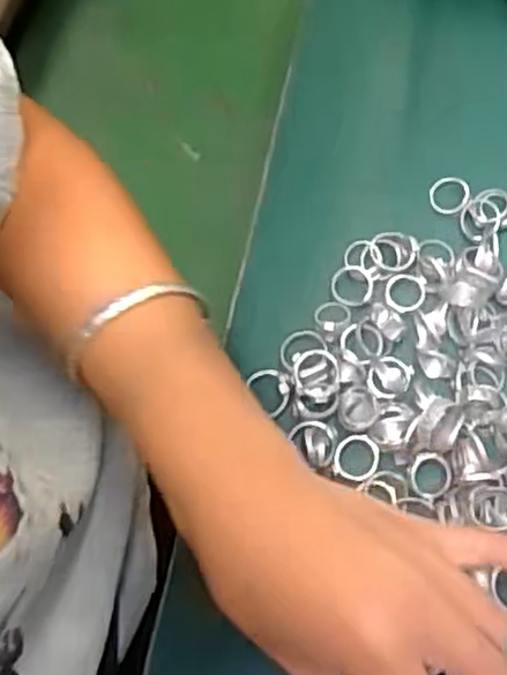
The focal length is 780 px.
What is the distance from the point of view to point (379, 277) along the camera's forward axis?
0.408 metres

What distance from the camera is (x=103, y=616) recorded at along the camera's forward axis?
0.355 meters

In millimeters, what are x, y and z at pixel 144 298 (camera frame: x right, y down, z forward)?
(-44, -18, 343)

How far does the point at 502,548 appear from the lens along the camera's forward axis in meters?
0.301

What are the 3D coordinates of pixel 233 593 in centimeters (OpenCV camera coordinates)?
(-0.5, 8.7, 29.3)

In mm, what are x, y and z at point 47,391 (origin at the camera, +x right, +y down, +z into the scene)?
(-91, 22, 384)

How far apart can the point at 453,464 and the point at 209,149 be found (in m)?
0.958

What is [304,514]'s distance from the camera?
0.290 metres

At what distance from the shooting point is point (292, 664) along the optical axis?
28.5 cm

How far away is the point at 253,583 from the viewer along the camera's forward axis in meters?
0.285

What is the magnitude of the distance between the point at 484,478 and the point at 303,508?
0.366 feet

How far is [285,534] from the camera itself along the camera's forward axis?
28.5 cm

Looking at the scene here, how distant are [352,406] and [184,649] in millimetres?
133

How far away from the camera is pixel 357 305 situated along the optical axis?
0.408 metres

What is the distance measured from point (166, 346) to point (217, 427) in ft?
0.141

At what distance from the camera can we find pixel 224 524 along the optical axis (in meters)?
0.297
